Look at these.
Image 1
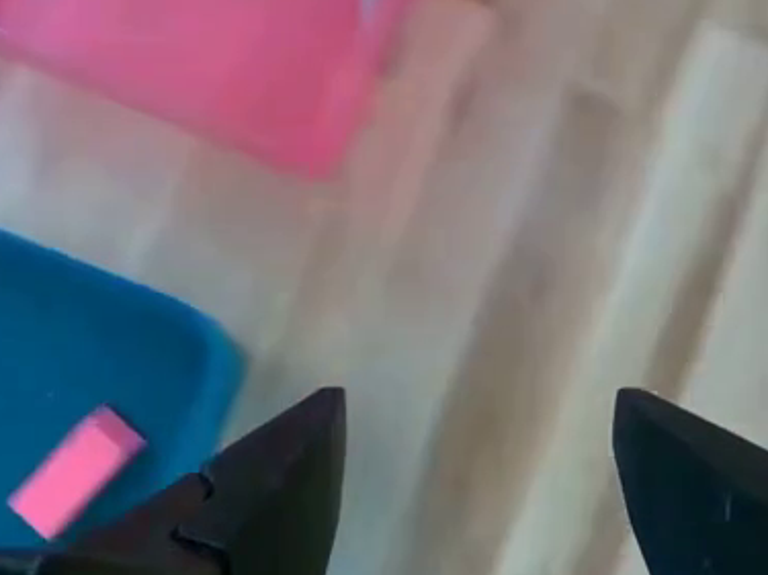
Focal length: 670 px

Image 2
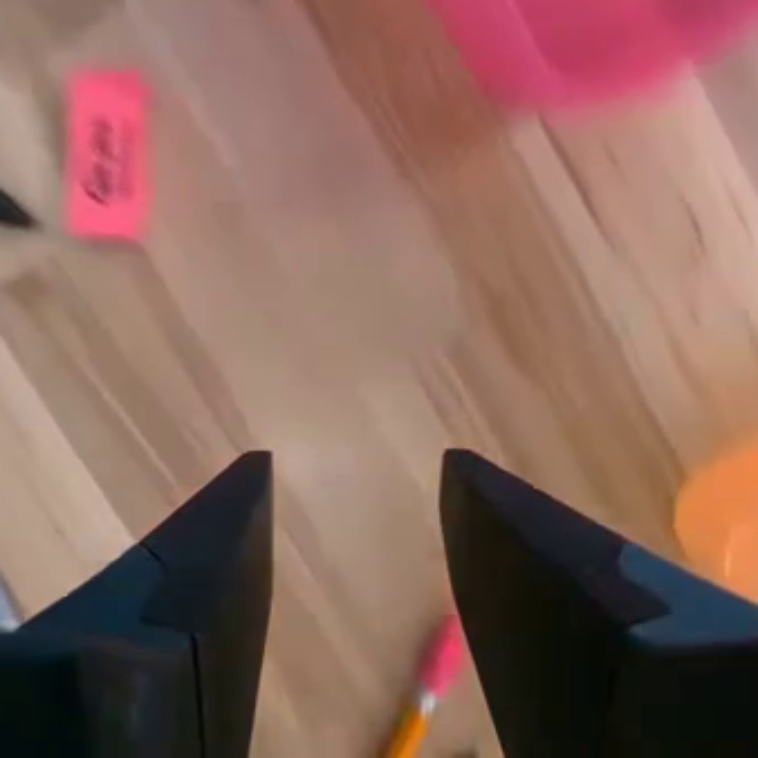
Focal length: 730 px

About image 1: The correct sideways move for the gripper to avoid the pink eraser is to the right.
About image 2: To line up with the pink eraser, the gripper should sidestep left.
